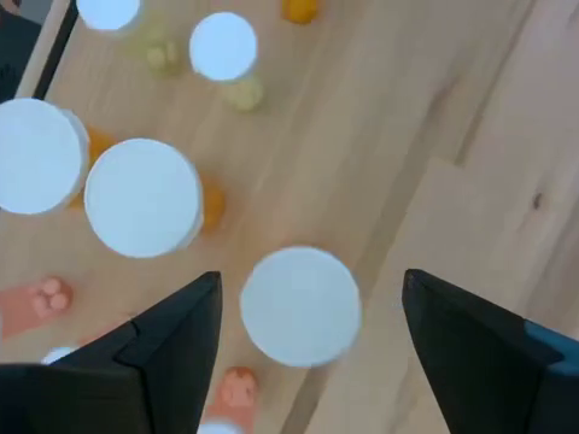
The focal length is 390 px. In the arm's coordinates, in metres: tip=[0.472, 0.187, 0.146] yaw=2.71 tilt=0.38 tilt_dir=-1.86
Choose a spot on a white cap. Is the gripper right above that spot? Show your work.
White cap: at (300, 300)
Spot straight below the gripper: (309, 275)
Gap right in the image ≈ -0.003 m
Gap up in the image ≈ -0.009 m
Image right, in the arm's axes = (cos(yaw), sin(yaw)) = (cos(2.71), sin(2.71)) = (-0.908, 0.418)
Image up, in the arm's axes = (-sin(yaw), cos(yaw)) = (-0.418, -0.908)
Move = gap right × image right + gap up × image up = -0.003 × (-0.908, 0.418) + (-0.009) × (-0.418, -0.908) = (0.006, 0.007) m
Goal = tip + move = (0.472, 0.187) + (0.006, 0.007) = (0.478, 0.194) m
Distance to move = √(0.006² + 0.007²) = 0.009 m
Lined up (within 0.02 m)? 0.009 < 0.02, so yes
